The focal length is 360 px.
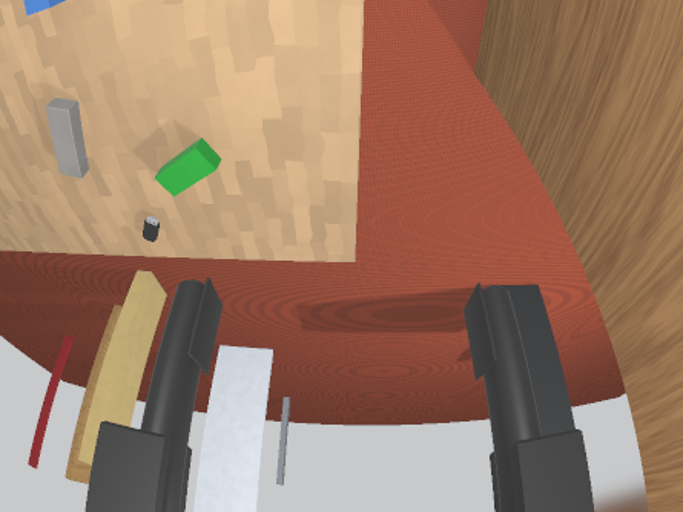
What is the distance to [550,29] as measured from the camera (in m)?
0.47

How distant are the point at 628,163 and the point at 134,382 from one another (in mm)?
1959

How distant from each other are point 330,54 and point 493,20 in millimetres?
743

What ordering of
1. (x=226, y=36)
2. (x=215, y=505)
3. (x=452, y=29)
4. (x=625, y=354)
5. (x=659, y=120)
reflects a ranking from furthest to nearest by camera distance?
(x=215, y=505)
(x=452, y=29)
(x=625, y=354)
(x=659, y=120)
(x=226, y=36)

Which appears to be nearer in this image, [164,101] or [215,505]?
[164,101]

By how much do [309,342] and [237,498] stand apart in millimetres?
1125

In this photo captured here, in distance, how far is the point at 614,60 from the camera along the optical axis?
0.32 m

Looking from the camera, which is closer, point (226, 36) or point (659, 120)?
point (226, 36)

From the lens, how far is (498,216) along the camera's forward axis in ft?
4.39

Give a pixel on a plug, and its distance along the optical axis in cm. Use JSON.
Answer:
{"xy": [151, 229], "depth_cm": 39.1}

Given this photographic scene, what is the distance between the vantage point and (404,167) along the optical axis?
1180 millimetres

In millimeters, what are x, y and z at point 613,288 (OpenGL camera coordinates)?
(356, -45, -372)

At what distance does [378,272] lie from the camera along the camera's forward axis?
1.65 metres

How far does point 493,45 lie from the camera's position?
2.384 feet

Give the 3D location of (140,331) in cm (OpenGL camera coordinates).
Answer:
(-102.5, -38.9, -159.2)

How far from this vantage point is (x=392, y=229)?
1420 millimetres

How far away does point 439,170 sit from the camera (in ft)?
3.88

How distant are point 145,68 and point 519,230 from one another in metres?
1.48

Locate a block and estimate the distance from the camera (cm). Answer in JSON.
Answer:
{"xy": [188, 167], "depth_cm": 30.9}
